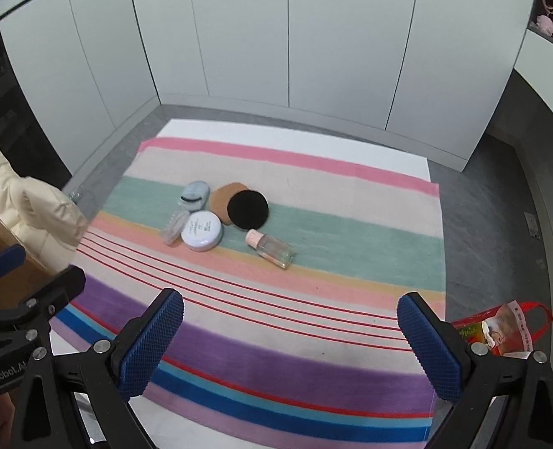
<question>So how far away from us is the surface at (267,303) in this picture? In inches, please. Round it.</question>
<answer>The surface at (267,303) sits about 11 in away.</answer>
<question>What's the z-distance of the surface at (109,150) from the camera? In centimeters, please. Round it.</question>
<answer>Its depth is about 121 cm.</answer>
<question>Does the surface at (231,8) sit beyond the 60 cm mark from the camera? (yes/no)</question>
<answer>Yes</answer>
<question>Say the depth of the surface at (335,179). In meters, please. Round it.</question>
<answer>It's about 0.39 m away.</answer>
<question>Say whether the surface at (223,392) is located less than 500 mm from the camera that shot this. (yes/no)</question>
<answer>Yes</answer>
